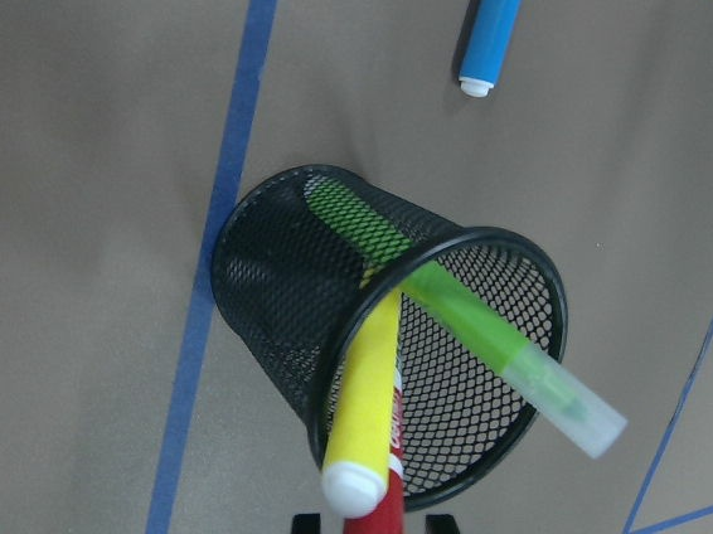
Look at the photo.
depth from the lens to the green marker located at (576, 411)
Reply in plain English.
Roughly 17.0 centimetres from the viewpoint.
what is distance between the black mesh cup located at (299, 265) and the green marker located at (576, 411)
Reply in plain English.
roughly 9.5 centimetres
